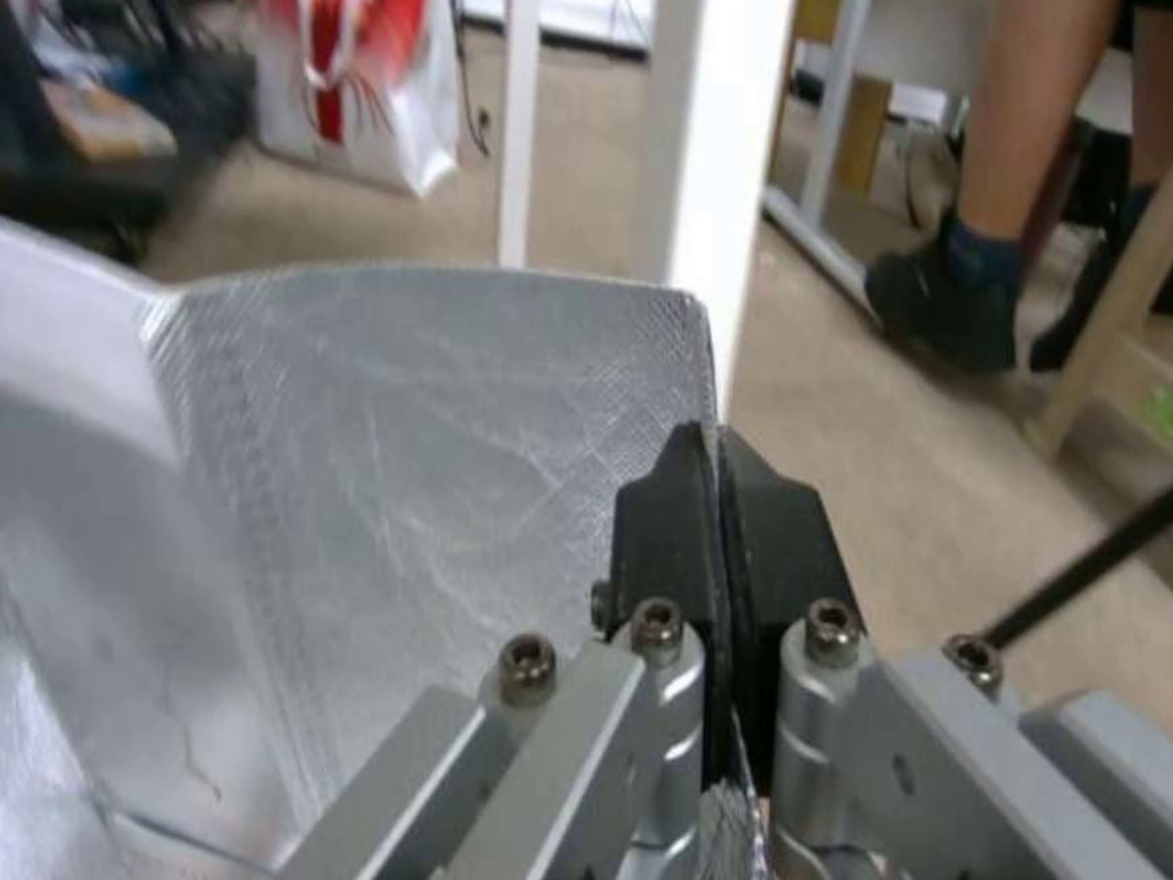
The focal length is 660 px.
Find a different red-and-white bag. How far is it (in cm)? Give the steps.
Location: (358, 76)
Edge pixels: (257, 74), (456, 74)
Apparent size = 456 - 257 = 199 px
True size ≈ 32.9 cm
Depth = focal length * true size / apparent size = 660 * 32.9 / 199 = 109.1 cm
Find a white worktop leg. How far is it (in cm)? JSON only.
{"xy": [722, 2], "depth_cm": 17.6}
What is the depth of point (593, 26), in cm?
275.5
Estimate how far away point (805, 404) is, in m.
0.84
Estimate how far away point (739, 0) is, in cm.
17.7
